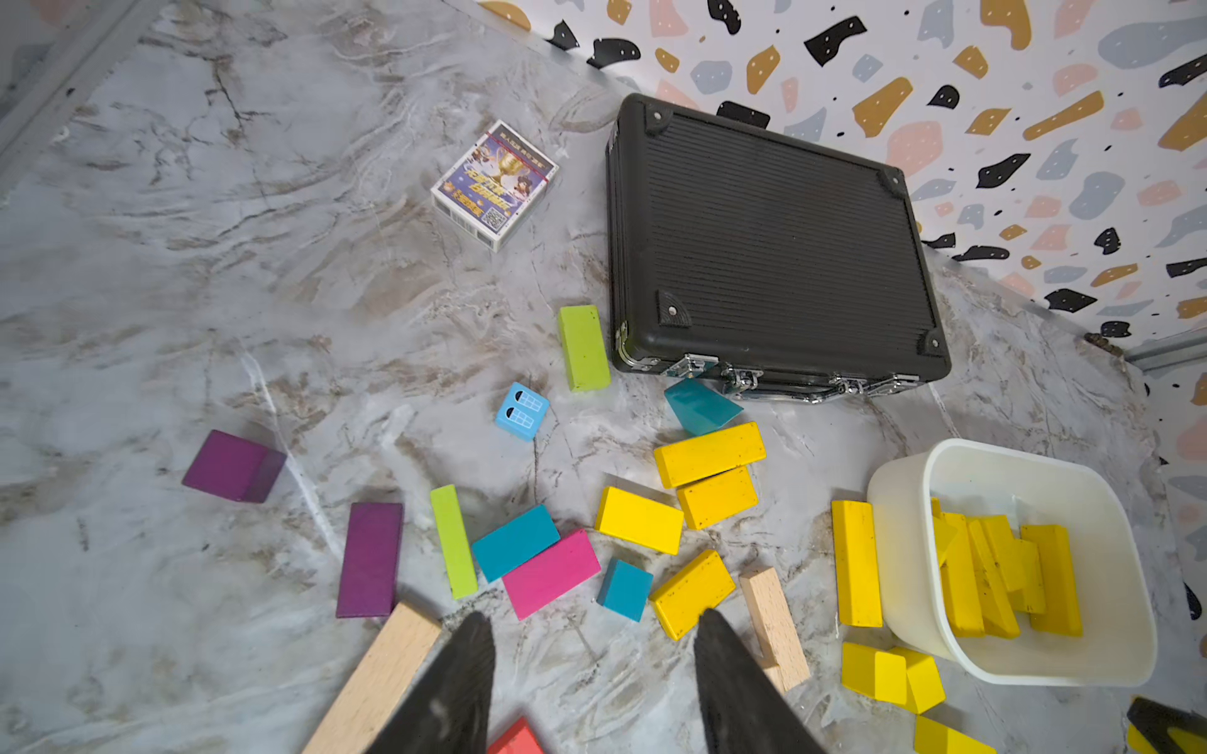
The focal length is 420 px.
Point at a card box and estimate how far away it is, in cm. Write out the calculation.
Location: (493, 182)
Edges: (462, 157), (525, 210)
Apparent size = sqrt((525 - 462)**2 + (210 - 157)**2) = 82 px
Real size ~ 6.1 cm
Distance = focal length * real size / apparent size = 420 * 6.1 / 82 = 31.2 cm
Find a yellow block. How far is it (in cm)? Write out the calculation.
Location: (693, 591)
Edges: (660, 621), (725, 567)
Apparent size = sqrt((725 - 660)**2 + (621 - 567)**2) = 85 px
Real size ~ 6.0 cm
Distance = focal length * real size / apparent size = 420 * 6.0 / 85 = 29.6 cm
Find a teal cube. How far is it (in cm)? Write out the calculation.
Location: (626, 588)
Edges: (603, 581), (647, 597)
Apparent size = sqrt((647 - 603)**2 + (597 - 581)**2) = 47 px
Real size ~ 3.2 cm
Distance = focal length * real size / apparent size = 420 * 3.2 / 47 = 28.6 cm
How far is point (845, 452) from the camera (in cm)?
38.7
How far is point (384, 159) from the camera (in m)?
0.327
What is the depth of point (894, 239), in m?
0.385
